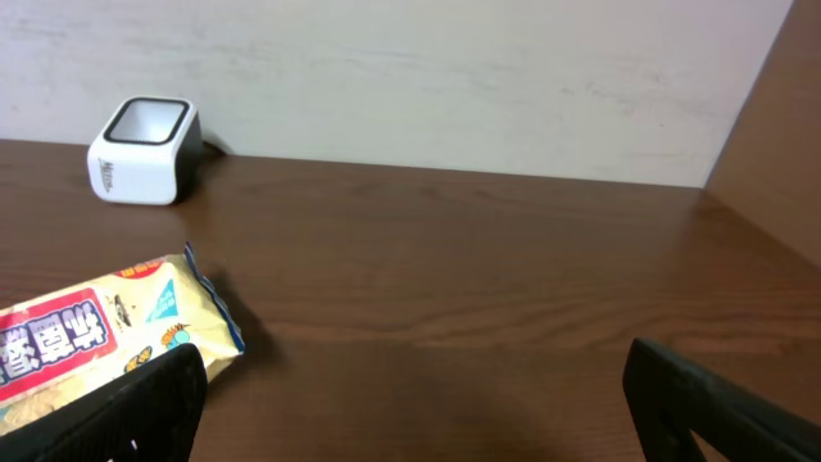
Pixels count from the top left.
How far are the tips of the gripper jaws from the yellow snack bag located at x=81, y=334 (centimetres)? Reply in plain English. The fingertips are 22.6 centimeters from the yellow snack bag.
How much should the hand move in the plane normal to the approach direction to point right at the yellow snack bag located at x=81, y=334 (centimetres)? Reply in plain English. In gripper coordinates, pointing the fingers straight at the yellow snack bag located at x=81, y=334 calls for a shift of 18.1 centimeters left and 7.7 centimeters down.
